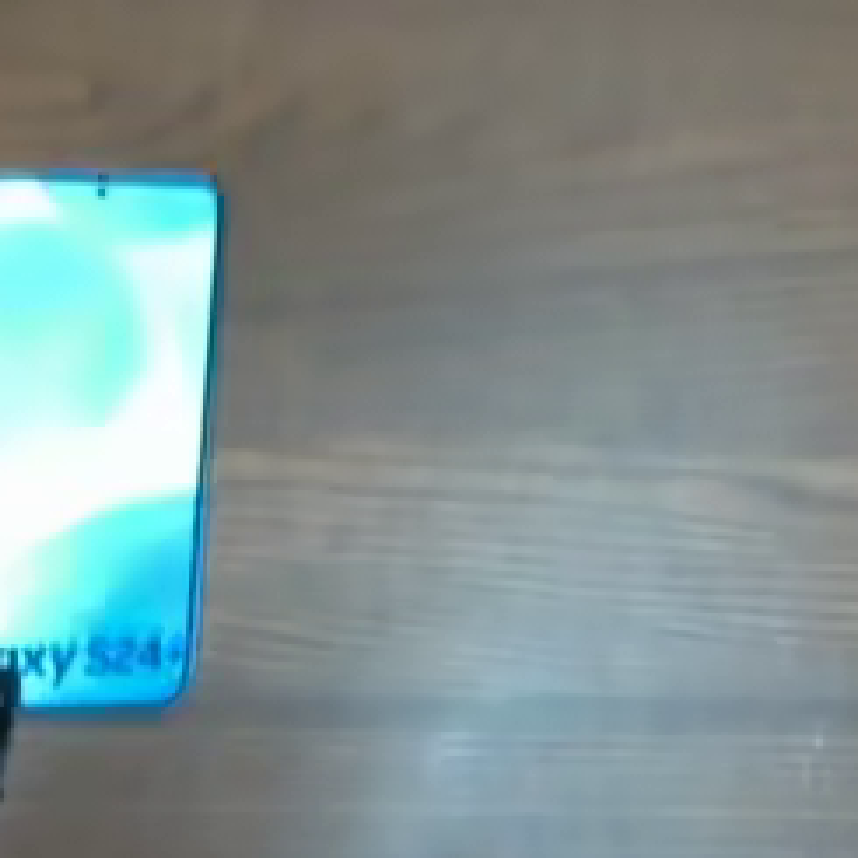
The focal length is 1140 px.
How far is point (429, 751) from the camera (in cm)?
31.4
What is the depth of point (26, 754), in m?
0.298
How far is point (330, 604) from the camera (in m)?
0.327
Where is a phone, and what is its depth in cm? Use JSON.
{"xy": [57, 530], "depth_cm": 31.6}
